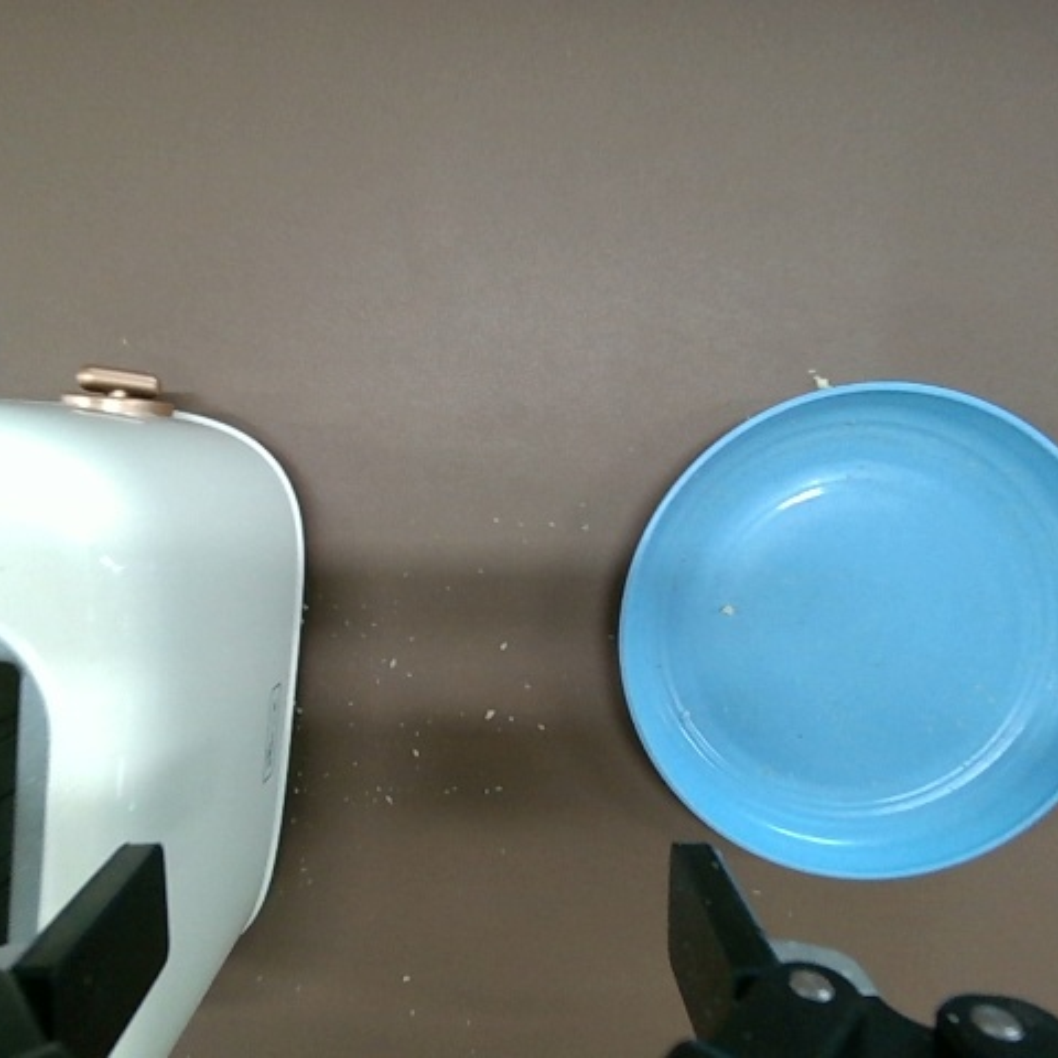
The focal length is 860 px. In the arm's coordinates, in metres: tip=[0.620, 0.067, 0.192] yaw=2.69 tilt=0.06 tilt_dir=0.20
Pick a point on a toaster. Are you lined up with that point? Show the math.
Toaster: pixel (42, 594)
Going straight down, the gripper lands at: (472, 627)
Gap right in the picture ≈ -0.093 m
Gap up in the picture ≈ 0.046 m
Picture right, in the arm's axes = (cos(yaw), sin(yaw)) = (cos(2.69), sin(2.69)) = (-0.900, 0.436)
Picture up, in the arm's axes = (-sin(yaw), cos(yaw)) = (-0.436, -0.900)
Move = gap right × picture right + gap up × picture up = -0.093 × (-0.900, 0.436) + 0.046 × (-0.436, -0.900) = (0.064, -0.082) m
New position = tip + move = (0.620, 0.067) + (0.064, -0.082) = (0.684, -0.015) m
Length of the move = √(0.064² + (-0.082)²) = 0.104 m
Lined up (within 0.02 m)? 0.104 ≥ 0.02, so no
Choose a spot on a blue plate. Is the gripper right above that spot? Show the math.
Blue plate: pixel (876, 622)
Going straight down, the gripper lands at: (472, 627)
Gap right in the picture ≈ 0.167 m
Gap up in the picture ≈ 0.001 m
Picture right, in the arm's axes = (cos(yaw), sin(yaw)) = (cos(2.69), sin(2.69)) = (-0.900, 0.436)
Picture up, in the arm's axes = (-sin(yaw), cos(yaw)) = (-0.436, -0.900)
Move = gap right × picture right + gap up × picture up = 0.167 × (-0.900, 0.436) + 0.001 × (-0.436, -0.900) = (-0.151, 0.072) m
New position = tip + move = (0.620, 0.067) + (-0.151, 0.072) = (0.469, 0.139) m
Length of the move = √((-0.151)² + 0.072²) = 0.167 m
Lined up (within 0.02 m)? 0.167 ≥ 0.02, so no
